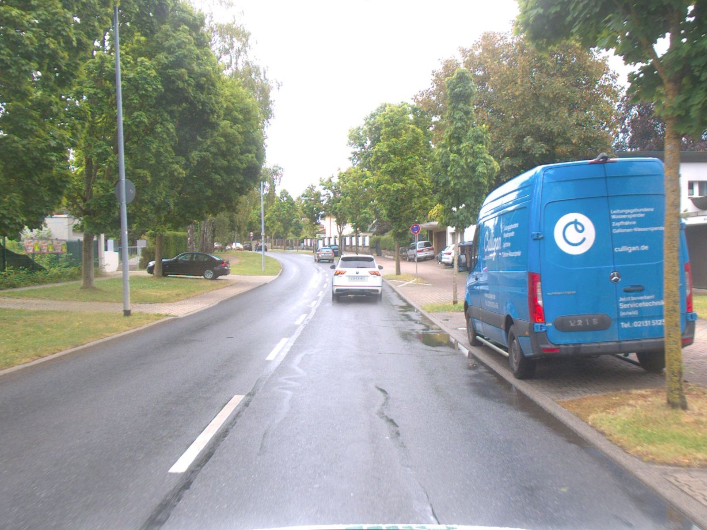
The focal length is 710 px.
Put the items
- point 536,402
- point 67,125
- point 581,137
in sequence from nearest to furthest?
1. point 536,402
2. point 67,125
3. point 581,137

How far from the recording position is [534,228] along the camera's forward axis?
27.4ft

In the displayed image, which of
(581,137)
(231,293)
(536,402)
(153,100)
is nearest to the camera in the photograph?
(536,402)

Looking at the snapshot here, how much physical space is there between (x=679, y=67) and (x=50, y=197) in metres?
13.8

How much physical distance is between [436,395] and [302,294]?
840 inches

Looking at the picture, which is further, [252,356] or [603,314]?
[252,356]

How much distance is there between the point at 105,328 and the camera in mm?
14949

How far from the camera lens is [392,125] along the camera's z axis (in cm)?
4459

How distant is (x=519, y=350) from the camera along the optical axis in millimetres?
9359

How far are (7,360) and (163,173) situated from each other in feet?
49.7

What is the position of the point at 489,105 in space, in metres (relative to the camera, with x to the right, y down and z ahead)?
(6.86, -7.64, 35.69)

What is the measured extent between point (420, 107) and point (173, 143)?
15553mm

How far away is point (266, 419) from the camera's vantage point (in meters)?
7.06

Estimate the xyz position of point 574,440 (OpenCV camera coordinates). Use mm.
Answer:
(2495, 1885, 8017)

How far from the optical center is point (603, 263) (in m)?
8.23

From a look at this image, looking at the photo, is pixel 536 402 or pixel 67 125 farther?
pixel 67 125

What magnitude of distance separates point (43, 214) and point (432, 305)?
11.5m

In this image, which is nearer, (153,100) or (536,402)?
(536,402)

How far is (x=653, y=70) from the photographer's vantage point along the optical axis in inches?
273

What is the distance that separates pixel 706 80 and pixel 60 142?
12933 millimetres

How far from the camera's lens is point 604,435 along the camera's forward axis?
6.31 m

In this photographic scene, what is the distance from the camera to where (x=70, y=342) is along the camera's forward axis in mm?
12500

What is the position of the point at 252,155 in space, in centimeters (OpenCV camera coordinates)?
(-474, -492, 3364)
